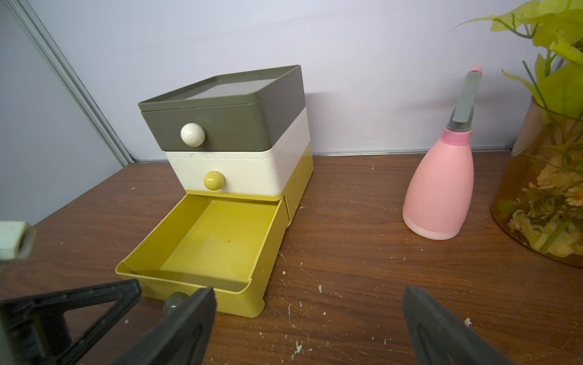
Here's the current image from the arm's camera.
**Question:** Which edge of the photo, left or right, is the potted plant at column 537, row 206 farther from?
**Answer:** left

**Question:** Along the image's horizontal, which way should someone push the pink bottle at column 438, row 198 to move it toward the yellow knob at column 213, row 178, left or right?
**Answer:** left

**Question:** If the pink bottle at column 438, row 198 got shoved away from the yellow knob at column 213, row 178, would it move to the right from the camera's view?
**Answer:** yes

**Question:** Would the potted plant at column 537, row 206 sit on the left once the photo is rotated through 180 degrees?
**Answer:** yes

